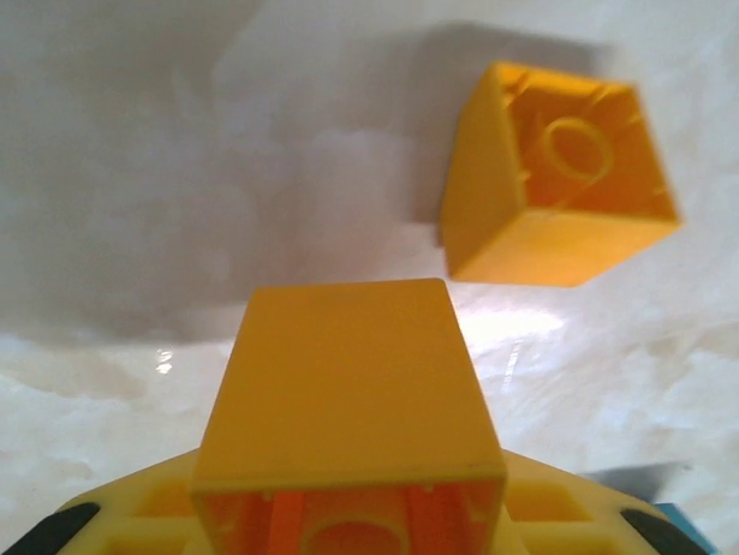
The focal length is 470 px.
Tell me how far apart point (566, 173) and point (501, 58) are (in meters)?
0.029

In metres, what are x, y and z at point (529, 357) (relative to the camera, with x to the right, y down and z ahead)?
(0.043, 0.022, 0.129)

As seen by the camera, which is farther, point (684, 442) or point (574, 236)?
point (684, 442)

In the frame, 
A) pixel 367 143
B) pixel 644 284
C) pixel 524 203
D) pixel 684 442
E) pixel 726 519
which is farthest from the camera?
pixel 726 519

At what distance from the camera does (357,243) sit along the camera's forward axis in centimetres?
10.4

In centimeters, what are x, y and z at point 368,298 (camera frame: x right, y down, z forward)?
(0.0, 0.3, 7.5)

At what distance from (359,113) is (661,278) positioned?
93 mm

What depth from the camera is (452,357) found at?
0.062m

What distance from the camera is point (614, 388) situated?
0.142m

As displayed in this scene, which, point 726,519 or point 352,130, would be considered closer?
point 352,130

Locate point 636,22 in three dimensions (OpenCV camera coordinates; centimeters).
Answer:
(5.4, -5.1, 9.6)

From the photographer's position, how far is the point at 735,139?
113mm

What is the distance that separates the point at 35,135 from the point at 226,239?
0.038m

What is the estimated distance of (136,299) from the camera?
0.324ft

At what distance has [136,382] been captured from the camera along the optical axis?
0.107 meters

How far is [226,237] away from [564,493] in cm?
7.6

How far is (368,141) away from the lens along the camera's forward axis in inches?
3.74

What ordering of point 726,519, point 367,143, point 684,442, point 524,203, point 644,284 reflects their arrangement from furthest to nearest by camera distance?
point 726,519
point 684,442
point 644,284
point 367,143
point 524,203

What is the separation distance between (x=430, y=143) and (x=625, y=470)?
0.135 m

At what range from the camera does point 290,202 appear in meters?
0.097

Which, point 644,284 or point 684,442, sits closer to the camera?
point 644,284

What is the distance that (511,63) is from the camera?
0.310 ft

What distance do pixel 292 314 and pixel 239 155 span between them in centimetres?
3.7
